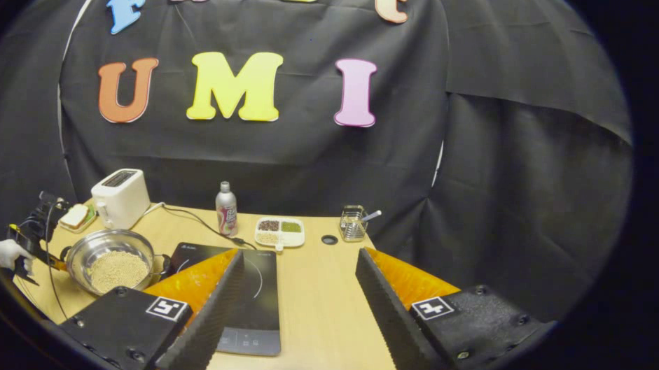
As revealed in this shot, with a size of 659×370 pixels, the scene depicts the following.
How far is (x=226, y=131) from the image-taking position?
751 mm

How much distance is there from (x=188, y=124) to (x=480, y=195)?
1.135 m

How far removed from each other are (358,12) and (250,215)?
3.293 feet

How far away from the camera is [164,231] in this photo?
582 millimetres

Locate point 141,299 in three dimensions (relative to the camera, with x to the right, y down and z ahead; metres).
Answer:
(-0.073, 0.058, 0.056)

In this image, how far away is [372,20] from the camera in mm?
650

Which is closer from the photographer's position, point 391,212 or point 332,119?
point 332,119

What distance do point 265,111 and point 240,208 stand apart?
1.519 ft

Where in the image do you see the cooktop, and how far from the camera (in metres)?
[251, 302], 0.382 metres

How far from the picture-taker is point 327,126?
0.806m

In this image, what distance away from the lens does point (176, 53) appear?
57.0 centimetres

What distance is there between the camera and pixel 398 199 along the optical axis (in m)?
0.973

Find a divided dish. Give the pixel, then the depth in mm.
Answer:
(279, 231), 705 mm

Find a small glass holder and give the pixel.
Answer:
(354, 223)

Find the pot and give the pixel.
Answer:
(113,262)

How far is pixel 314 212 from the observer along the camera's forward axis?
3.122 feet

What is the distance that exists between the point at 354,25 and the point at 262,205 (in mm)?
912

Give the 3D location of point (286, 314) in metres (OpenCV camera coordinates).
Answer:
(-0.080, 0.323, 0.409)

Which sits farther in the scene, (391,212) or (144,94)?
(391,212)

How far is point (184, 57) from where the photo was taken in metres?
0.588

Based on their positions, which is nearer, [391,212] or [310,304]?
[310,304]
